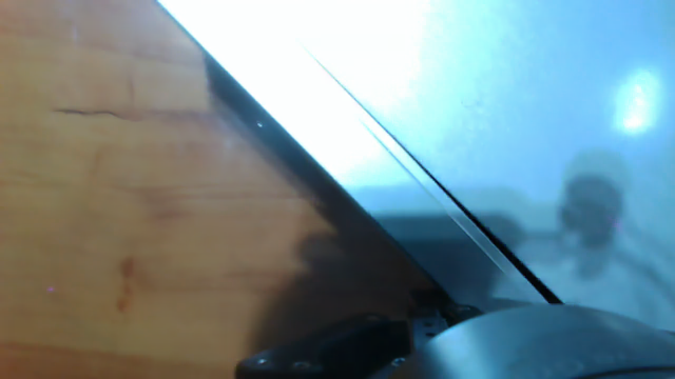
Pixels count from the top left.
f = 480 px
In this image, the depth of the point at (216, 202) is roughly 0.442 meters.
The estimated distance from the point at (82, 341) to the point at (216, 202) is 0.176 meters.
From where the picture was taken, the point at (130, 17) is about 0.415 meters away.
The point at (363, 219) has a depth from the camera of 0.466 meters.
Relative to the camera, the point at (102, 303) sits at a depth of 0.439 meters.
The point at (180, 253) is at a depth of 0.443 meters.
In camera coordinates, the point at (82, 341) has a depth of 0.440 meters.
